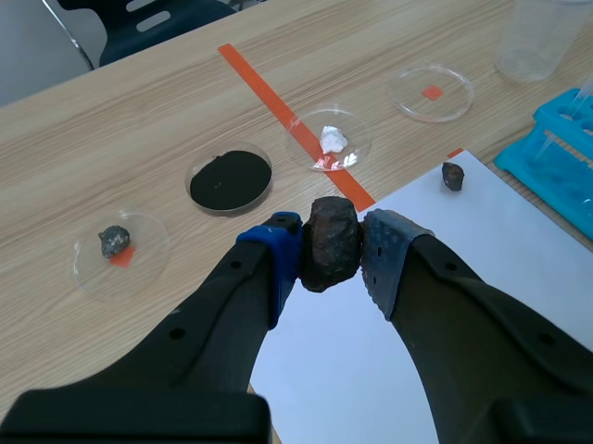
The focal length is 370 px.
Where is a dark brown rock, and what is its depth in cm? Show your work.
Location: (330, 250)
Edge pixels: (303, 242), (361, 247)
Apparent span = √((361 − 303)² + (247 − 242)²) = 58 px
True span ≈ 2.3 cm
Depth = focal length × true span ÷ apparent span = 370 × 2.3 ÷ 58 = 14.7 cm
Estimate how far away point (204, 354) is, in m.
0.07
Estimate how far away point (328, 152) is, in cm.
38.3
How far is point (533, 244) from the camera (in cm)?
31.7
